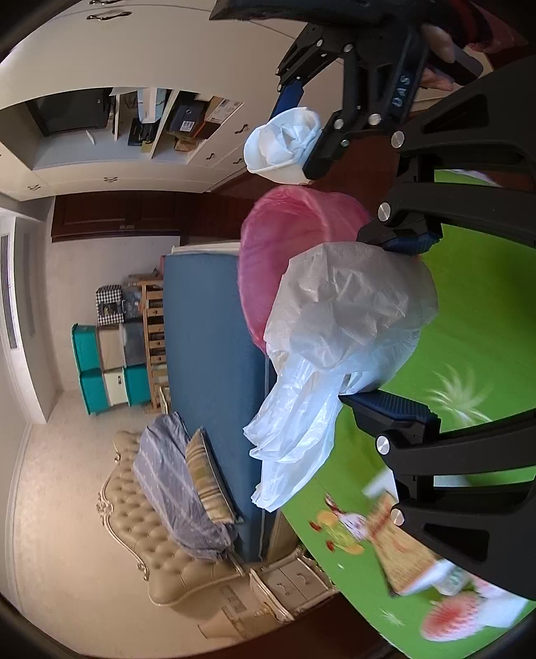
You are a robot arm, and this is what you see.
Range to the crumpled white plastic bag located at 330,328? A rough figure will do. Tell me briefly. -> Looks like 3 inches.
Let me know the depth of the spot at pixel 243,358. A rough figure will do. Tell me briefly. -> 31 inches or so.
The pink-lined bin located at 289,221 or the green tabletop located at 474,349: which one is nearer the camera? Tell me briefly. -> Closer: the green tabletop
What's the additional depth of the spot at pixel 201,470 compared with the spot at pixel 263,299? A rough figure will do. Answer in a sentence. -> It's 28 inches farther away.
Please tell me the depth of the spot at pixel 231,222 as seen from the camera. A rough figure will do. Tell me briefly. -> Maybe 88 inches.
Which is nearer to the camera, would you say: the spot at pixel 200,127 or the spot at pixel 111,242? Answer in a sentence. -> The spot at pixel 200,127 is closest.
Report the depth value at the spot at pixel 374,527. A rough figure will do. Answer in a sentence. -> I'd estimate 7 inches.
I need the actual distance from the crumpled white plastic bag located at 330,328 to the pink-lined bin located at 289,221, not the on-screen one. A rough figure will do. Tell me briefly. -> ~14 inches
